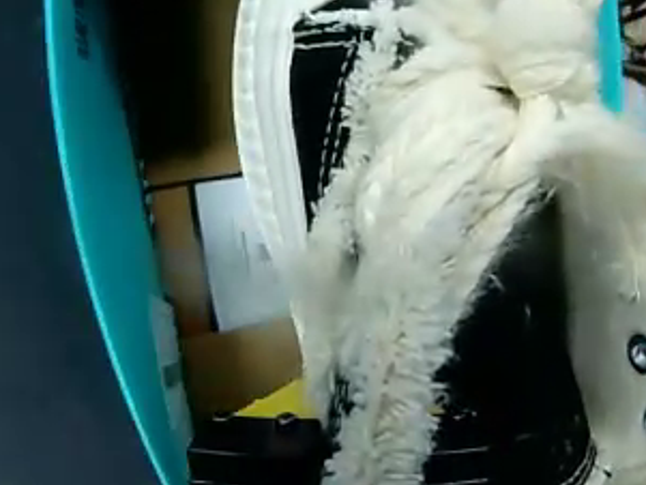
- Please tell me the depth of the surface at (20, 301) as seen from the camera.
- 28.3 cm
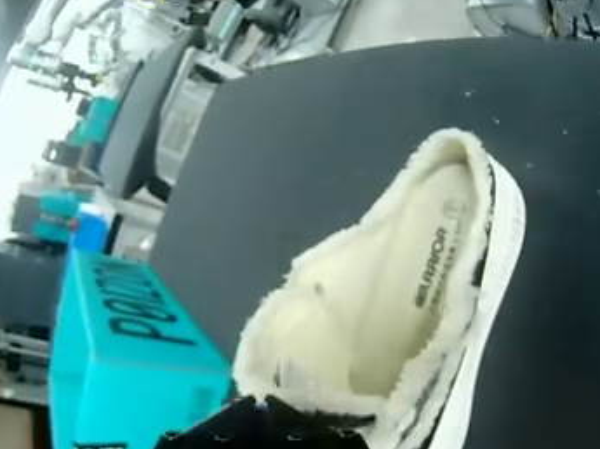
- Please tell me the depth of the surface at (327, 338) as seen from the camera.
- 17.6 cm
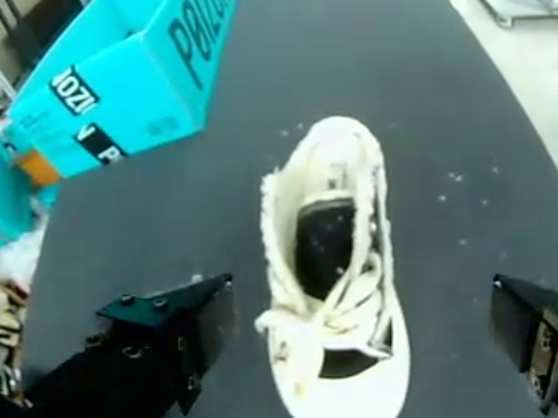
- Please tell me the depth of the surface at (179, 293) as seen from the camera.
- 9.1 cm
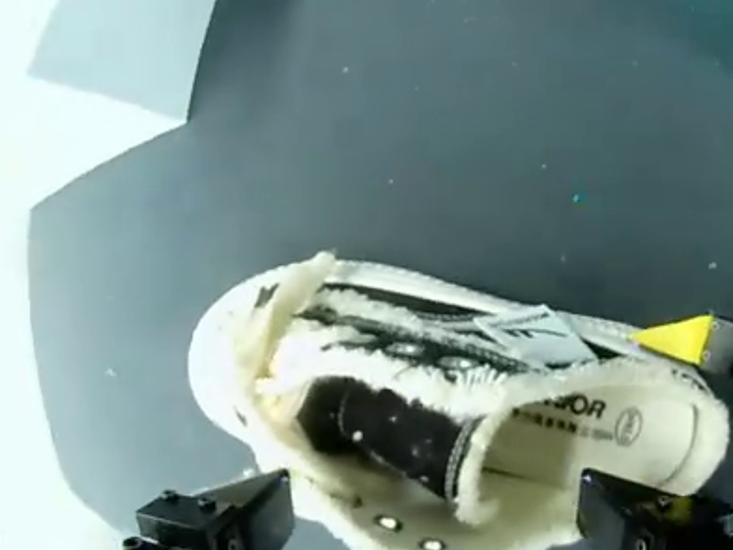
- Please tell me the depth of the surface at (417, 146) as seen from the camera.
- 19.9 cm
